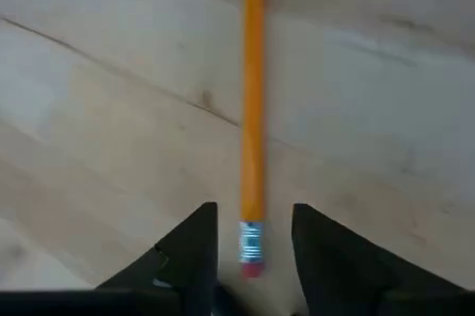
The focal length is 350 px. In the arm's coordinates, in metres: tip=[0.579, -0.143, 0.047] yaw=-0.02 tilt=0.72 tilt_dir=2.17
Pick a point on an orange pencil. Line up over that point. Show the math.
Orange pencil: pixel (253, 125)
Spot straight below the gripper: (271, 219)
Error right in the image ~ -0.005 m
Error up in the image ~ 0.034 m
Image right, in the arm's axes = (cos(yaw), sin(yaw)) = (cos(-0.02), sin(-0.02)) = (1.000, -0.020)
Image up, in the arm's axes = (-sin(yaw), cos(yaw)) = (0.020, 1.000)
Move = error right * image right + error up * image up = -0.005 * (1.000, -0.020) + 0.034 * (0.020, 1.000) = (-0.004, 0.034) m
Goal = tip + move = (0.579, -0.143) + (-0.004, 0.034) = (0.575, -0.109) m
Length of the move = sqrt((-0.004)**2 + 0.034**2) = 0.034 m
Lined up already (within 0.02 m)? 0.034 >= 0.02, so no
